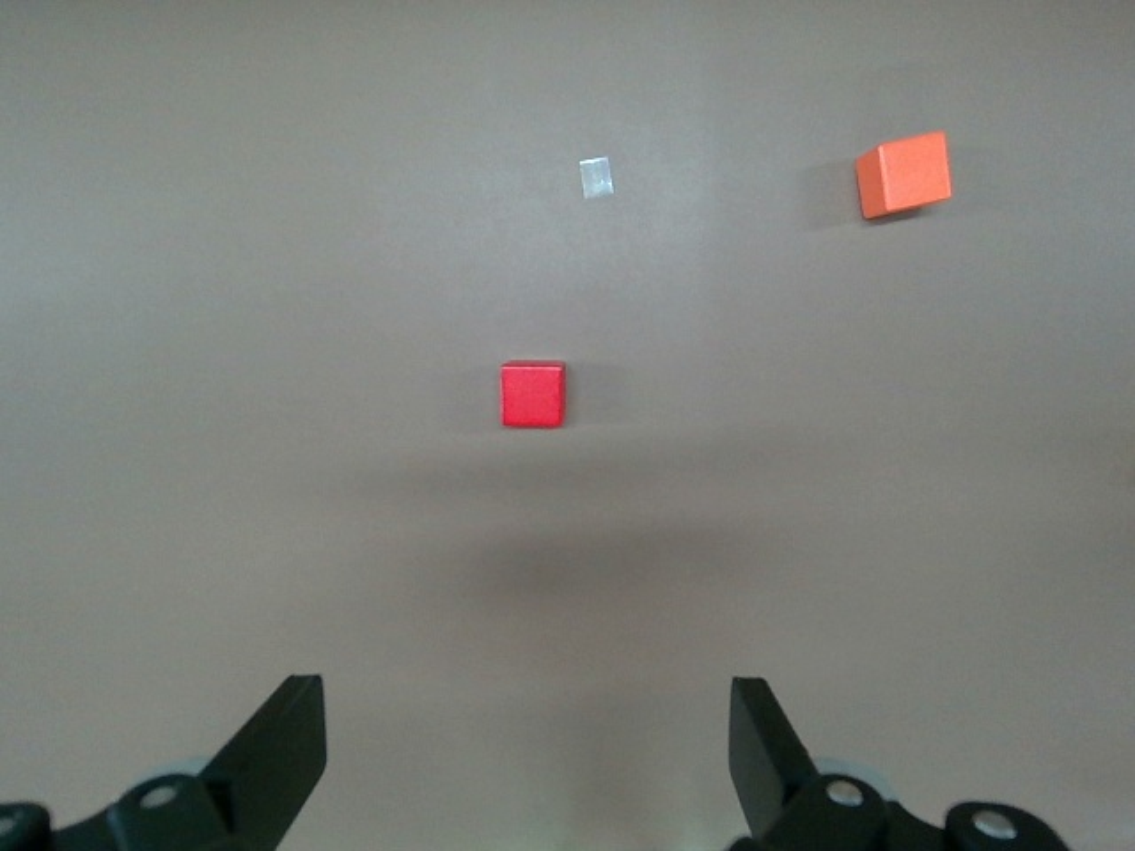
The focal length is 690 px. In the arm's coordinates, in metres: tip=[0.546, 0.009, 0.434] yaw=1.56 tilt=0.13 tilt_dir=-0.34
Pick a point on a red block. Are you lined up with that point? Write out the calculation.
Red block: pixel (534, 385)
Where the gripper would land: (581, 400)
Error right in the image ≈ -0.035 m
Error up in the image ≈ 0.021 m
Image right, in the arm's axes = (cos(yaw), sin(yaw)) = (cos(1.56), sin(1.56)) = (0.011, 1.000)
Image up, in the arm's axes = (-sin(yaw), cos(yaw)) = (-1.000, 0.011)
Move = error right * image right + error up * image up = -0.035 * (0.011, 1.000) + 0.021 * (-1.000, 0.011) = (-0.021, -0.035) m
Target = tip + move = (0.546, 0.009) + (-0.021, -0.035) = (0.525, -0.026) m
Length of the move = sqrt((-0.021)^2 + (-0.035)^2) = 0.041 m
Lined up (within 0.02 m)? 0.041 >= 0.02, so no
